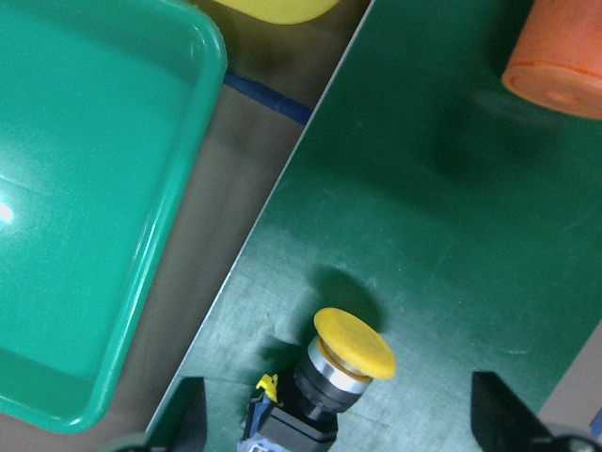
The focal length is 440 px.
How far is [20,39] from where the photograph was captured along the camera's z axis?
9.56 inches

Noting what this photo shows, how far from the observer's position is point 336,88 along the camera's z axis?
17.9cm

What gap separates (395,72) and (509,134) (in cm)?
5.3

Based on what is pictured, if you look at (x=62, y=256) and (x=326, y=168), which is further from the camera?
(x=62, y=256)

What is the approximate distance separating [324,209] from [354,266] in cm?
2.8

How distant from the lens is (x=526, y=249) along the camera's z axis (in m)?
0.185

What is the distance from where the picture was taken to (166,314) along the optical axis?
10.54 inches

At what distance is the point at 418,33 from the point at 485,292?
11.1cm

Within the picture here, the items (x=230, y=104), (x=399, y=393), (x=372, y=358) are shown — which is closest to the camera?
(x=372, y=358)

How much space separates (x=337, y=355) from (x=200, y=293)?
116 mm

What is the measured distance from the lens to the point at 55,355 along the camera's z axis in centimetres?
27.2

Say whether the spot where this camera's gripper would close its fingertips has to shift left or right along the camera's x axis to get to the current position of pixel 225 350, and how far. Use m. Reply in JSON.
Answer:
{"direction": "left", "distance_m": 0.047}

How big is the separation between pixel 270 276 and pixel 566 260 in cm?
12.6

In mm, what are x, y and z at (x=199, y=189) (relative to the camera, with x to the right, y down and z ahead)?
(-60, -21, 255)

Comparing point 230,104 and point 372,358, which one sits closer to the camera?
point 372,358

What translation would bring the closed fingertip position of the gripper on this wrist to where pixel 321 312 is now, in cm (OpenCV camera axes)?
(-0.4, -2.0, 3.0)

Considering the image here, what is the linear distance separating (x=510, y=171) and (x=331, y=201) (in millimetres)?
75

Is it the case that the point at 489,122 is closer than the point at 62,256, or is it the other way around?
the point at 489,122

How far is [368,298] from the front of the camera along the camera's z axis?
192 millimetres

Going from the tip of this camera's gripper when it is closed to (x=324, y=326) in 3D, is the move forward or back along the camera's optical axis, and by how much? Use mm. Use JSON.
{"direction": "forward", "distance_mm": 21}

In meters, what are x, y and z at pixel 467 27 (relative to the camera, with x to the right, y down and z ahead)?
(0.065, -0.079, 0.173)

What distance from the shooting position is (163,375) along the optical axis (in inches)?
10.79

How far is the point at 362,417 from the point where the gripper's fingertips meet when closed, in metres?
0.053

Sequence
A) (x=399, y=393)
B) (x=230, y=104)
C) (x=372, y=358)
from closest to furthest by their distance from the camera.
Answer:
(x=372, y=358) → (x=399, y=393) → (x=230, y=104)

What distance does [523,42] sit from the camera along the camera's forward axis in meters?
0.150

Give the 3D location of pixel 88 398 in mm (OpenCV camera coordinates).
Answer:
(-125, 101, 254)

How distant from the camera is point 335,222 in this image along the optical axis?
18.7 centimetres
